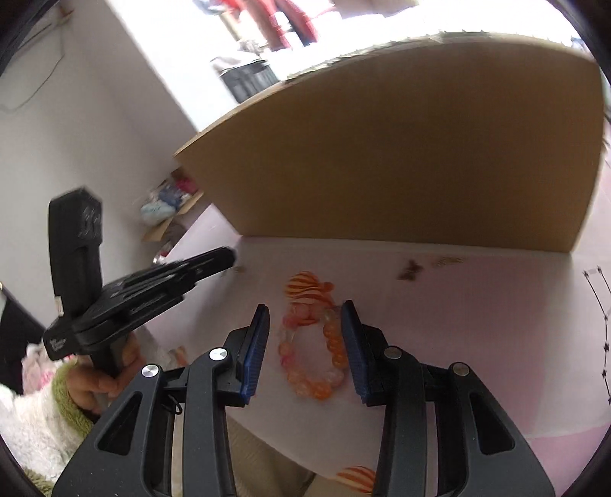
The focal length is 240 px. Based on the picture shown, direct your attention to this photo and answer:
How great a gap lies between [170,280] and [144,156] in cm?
144.4

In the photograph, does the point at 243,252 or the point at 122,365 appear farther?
the point at 243,252

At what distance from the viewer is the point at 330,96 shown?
3.17 inches

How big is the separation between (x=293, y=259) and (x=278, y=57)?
227.8 cm

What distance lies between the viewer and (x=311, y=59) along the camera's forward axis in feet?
4.970

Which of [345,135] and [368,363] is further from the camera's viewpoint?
[345,135]

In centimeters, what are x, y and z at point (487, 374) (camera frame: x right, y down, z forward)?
(8.1, 5.3, 6.9)

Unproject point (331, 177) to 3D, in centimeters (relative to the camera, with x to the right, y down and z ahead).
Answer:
(1.6, -4.1, 12.2)

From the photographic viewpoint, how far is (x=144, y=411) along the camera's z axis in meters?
0.044

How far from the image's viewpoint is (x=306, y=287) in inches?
6.20

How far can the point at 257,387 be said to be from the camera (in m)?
0.121

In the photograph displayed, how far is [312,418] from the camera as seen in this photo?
3.78 inches

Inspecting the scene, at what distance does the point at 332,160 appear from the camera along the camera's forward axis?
0.111 m

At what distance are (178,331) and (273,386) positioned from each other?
0.129 meters

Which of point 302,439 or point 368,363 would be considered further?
point 302,439

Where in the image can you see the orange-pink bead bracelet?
(315,352)

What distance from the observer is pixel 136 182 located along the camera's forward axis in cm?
110.7

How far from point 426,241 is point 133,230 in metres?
1.463
